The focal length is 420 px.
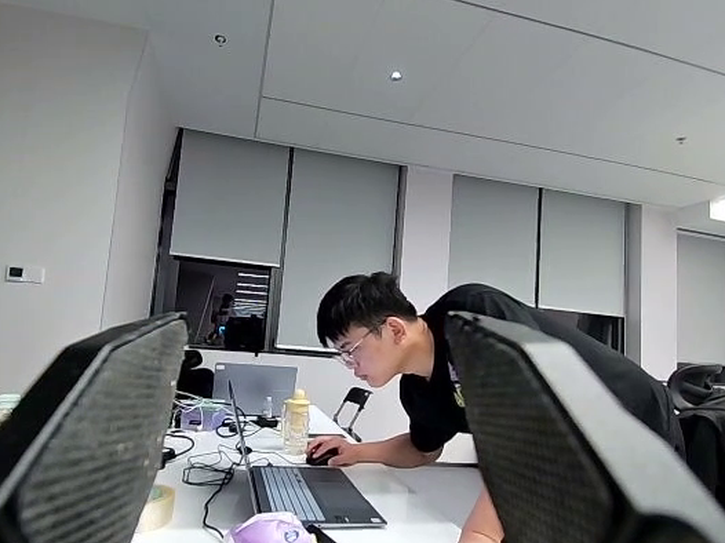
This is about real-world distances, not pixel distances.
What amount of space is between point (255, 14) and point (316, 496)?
7.271 feet

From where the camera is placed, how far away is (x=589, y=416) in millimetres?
62

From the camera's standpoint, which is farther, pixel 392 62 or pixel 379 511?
pixel 392 62

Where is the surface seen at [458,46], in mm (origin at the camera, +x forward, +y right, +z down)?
(2303, 489, -1161)

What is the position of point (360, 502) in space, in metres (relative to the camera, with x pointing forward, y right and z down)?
(0.839, -0.004, 0.479)

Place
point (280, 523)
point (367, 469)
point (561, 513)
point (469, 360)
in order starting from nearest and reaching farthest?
point (561, 513) → point (469, 360) → point (280, 523) → point (367, 469)

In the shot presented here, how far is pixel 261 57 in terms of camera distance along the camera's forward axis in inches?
95.57

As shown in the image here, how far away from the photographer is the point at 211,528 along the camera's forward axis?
68.2 centimetres

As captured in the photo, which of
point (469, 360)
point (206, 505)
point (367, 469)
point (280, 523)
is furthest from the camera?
point (367, 469)

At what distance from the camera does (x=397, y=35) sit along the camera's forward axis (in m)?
2.241

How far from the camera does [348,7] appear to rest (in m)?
2.088

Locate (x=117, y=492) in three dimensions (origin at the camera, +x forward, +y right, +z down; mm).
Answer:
(67, -42, 38)

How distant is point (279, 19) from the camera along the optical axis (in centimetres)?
217.3

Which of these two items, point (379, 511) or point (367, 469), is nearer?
point (379, 511)

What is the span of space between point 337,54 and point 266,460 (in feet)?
7.044

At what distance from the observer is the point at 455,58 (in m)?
2.391

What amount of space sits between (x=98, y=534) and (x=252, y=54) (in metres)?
2.725

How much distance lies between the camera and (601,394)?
0.067 metres

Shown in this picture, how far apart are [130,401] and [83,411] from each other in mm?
13

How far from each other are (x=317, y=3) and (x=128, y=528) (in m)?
2.395

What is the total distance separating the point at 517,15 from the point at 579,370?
97.04 inches

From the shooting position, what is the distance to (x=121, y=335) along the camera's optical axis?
0.239 feet

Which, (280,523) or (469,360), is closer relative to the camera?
(469,360)
